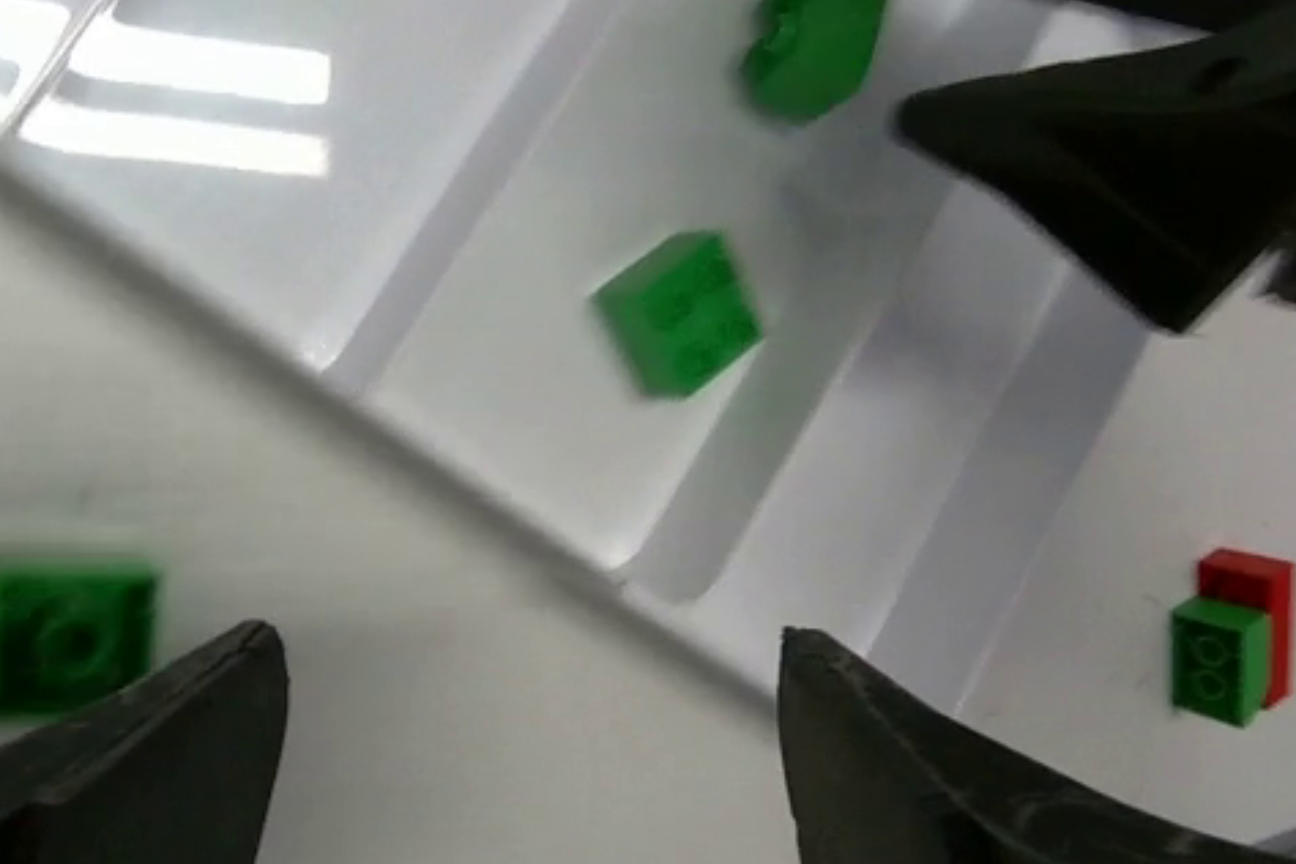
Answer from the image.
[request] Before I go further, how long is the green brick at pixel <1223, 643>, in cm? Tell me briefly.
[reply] Best guess, 5.2 centimeters.
